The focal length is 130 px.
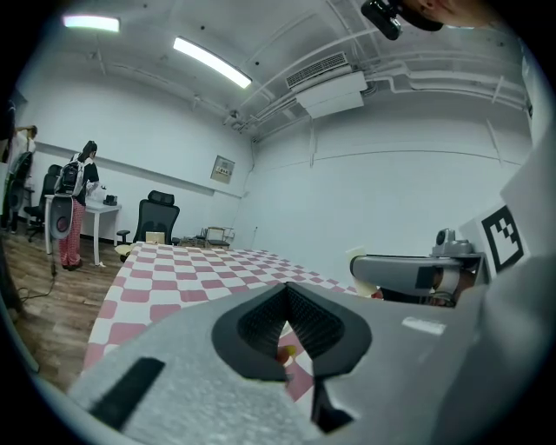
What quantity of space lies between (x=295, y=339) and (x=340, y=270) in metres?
1.399

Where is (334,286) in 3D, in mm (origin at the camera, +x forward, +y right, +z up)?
(651, 294, -358)

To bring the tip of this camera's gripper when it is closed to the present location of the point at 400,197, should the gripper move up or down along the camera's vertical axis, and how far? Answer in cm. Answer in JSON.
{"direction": "up", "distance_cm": 31.1}

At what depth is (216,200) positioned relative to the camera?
8.875 feet

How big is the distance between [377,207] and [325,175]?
0.838 meters

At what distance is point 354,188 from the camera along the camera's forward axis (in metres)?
1.486

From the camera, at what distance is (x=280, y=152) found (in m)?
2.485

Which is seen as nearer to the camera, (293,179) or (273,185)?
(293,179)

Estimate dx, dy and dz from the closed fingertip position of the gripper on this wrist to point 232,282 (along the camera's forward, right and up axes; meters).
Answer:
(0.392, -0.212, -0.201)

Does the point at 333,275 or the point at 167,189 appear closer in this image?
the point at 333,275

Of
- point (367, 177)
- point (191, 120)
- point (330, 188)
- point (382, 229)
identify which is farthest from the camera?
point (191, 120)

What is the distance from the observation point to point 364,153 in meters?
1.441

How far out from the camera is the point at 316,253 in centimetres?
169.3

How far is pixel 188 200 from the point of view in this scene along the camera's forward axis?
7.596 feet

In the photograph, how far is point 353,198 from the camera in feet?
4.872

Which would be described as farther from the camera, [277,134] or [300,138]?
[277,134]

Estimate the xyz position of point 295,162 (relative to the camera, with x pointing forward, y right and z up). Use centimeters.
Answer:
(217.3, 25.2, 103.8)

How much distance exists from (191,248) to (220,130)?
286.0 centimetres

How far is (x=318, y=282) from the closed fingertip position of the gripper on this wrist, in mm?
668

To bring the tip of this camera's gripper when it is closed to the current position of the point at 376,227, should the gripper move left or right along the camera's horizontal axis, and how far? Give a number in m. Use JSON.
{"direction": "right", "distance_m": 1.045}

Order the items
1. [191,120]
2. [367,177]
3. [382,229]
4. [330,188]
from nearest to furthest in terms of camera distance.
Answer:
1. [382,229]
2. [367,177]
3. [330,188]
4. [191,120]

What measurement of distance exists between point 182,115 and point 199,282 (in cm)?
317.5

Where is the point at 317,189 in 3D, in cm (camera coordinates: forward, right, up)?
(183.4, 52.3, 46.9)

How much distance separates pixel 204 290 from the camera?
380mm

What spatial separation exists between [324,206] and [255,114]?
2470 mm

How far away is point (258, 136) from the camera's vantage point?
290.5 cm

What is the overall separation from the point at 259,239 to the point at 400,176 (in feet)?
7.742
